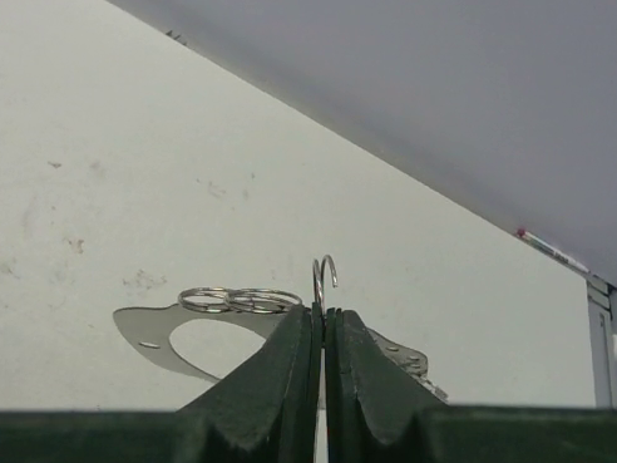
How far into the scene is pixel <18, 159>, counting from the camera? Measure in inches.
20.6 inches.
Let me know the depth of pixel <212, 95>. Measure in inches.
27.4 inches.
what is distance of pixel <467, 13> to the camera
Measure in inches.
24.9 inches.
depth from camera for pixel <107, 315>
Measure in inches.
18.2 inches.
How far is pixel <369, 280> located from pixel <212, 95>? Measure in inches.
12.1 inches.
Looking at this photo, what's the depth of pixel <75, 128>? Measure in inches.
22.6 inches.
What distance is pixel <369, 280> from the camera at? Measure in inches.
23.9 inches.
